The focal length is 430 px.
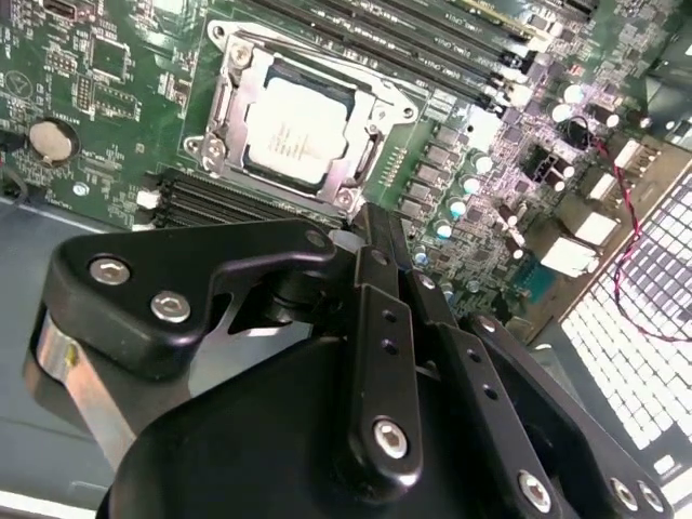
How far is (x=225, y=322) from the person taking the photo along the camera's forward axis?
0.095 m

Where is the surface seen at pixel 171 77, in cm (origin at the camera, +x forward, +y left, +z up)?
(20.1, 8.2, 8.5)

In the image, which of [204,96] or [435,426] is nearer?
[435,426]

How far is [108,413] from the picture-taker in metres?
0.066

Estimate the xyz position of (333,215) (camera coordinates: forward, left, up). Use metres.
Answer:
(0.236, 0.006, 0.023)

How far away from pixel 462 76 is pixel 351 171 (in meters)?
0.068

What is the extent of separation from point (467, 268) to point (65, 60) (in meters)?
0.233

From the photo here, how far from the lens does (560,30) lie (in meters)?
0.188

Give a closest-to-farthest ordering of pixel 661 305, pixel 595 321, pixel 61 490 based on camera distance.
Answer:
pixel 61 490 → pixel 661 305 → pixel 595 321

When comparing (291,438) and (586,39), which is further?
(586,39)

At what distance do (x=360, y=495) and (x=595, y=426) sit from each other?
0.062 metres

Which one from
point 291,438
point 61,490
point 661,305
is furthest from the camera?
point 661,305

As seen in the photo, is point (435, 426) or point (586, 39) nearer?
point (435, 426)

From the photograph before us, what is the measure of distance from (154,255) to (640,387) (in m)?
0.188

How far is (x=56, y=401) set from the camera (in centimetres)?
7.9

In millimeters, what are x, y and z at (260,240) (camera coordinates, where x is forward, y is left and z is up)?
(100, 20, 4)

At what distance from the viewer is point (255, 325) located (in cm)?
10.4

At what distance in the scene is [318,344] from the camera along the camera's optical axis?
8.5 cm

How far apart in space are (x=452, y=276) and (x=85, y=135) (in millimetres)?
213

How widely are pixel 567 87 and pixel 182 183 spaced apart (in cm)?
19.3

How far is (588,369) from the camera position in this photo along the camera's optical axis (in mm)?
199

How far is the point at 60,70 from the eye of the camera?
20.0 cm

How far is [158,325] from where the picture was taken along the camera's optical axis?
67 mm
